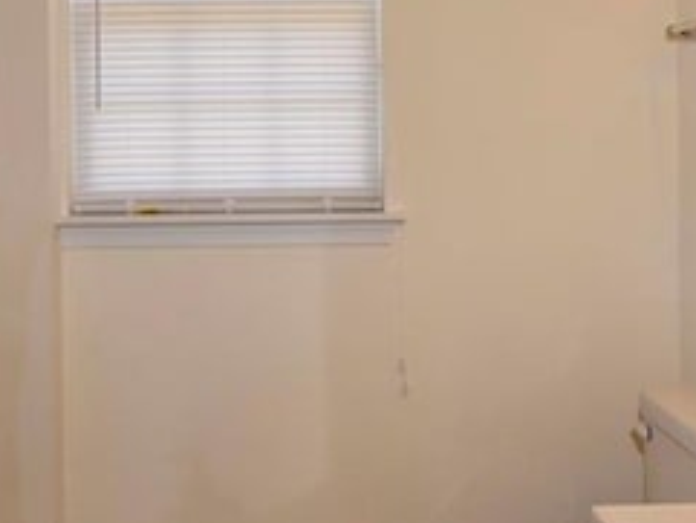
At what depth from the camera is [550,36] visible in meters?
1.88

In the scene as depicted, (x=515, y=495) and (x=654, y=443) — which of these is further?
(x=515, y=495)

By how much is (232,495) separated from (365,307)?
528mm

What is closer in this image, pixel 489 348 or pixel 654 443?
pixel 654 443

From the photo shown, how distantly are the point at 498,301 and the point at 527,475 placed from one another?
1.34ft

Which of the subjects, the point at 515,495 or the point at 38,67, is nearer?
the point at 38,67

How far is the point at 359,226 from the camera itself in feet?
6.19

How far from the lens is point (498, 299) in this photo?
6.41 ft

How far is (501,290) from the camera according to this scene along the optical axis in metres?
1.95

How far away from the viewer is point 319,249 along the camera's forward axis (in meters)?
1.90

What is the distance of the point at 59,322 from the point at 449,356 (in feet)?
2.93

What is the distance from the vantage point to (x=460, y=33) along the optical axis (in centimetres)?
186

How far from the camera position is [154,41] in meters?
1.82

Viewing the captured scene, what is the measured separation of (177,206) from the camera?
187 cm

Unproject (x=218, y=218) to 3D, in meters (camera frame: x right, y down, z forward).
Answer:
(-0.30, -0.10, 1.85)

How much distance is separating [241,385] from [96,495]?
42 cm

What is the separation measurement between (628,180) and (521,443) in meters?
0.66

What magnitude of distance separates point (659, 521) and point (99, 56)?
144 cm

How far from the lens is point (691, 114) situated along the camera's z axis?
1.87 m

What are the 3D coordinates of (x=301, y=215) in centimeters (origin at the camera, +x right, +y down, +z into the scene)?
(-11, -11, 187)

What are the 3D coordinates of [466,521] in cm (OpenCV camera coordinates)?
(26, 59, 201)
